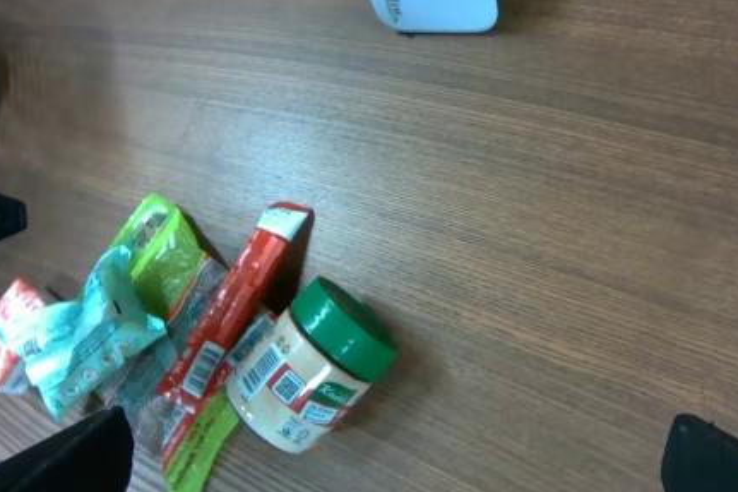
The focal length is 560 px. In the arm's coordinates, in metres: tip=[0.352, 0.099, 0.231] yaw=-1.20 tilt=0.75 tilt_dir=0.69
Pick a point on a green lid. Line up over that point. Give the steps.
Green lid: at (346, 331)
Going straight down, the gripper lands at: (517, 409)
Gap right in the image ~ -0.082 m
Gap up in the image ~ 0.040 m
Image right, in the arm's axes = (cos(yaw), sin(yaw)) = (cos(-1.20), sin(-1.20)) = (0.362, -0.932)
Image up, in the arm's axes = (-sin(yaw), cos(yaw)) = (0.932, 0.362)
Move = gap right * image right + gap up * image up = -0.082 * (0.362, -0.932) + 0.040 * (0.932, 0.362) = (0.008, 0.091) m
Goal = tip + move = (0.352, 0.099) + (0.008, 0.091) = (0.360, 0.190) m
Length of the move = sqrt(0.008**2 + 0.091**2) = 0.091 m
Lined up already (within 0.02 m)? 0.091 >= 0.02, so no
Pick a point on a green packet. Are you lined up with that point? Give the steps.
Green packet: at (156, 235)
Going straight down, the gripper lands at: (517, 409)
Gap right in the image ~ -0.259 m
Gap up in the image ~ 0.122 m
Image right, in the arm's axes = (cos(yaw), sin(yaw)) = (cos(-1.20), sin(-1.20)) = (0.362, -0.932)
Image up, in the arm's axes = (-sin(yaw), cos(yaw)) = (0.932, 0.362)
Move = gap right * image right + gap up * image up = -0.259 * (0.362, -0.932) + 0.122 * (0.932, 0.362) = (0.020, 0.286) m
Goal = tip + move = (0.352, 0.099) + (0.020, 0.286) = (0.372, 0.385) m
Length of the move = sqrt(0.020**2 + 0.286**2) = 0.287 m
Lined up (within 0.02 m)? 0.287 >= 0.02, so no
